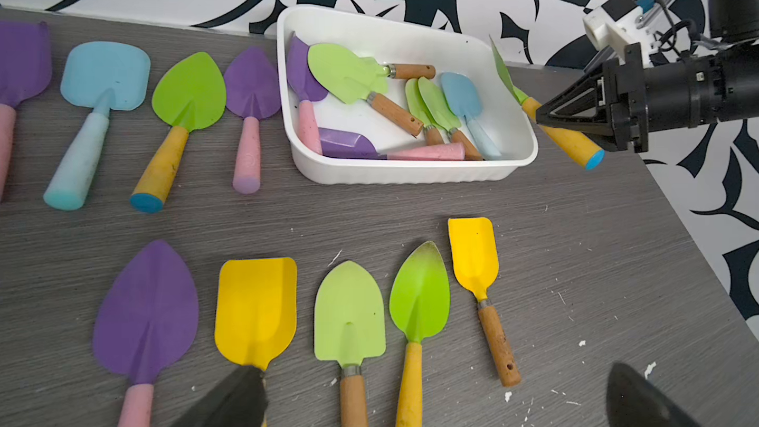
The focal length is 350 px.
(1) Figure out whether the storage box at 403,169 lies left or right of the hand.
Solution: left
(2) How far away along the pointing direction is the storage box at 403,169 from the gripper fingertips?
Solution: roughly 317 millimeters
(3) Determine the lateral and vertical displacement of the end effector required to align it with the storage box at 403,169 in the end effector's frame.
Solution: left 27 millimeters, down 82 millimeters
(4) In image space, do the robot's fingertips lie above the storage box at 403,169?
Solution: no
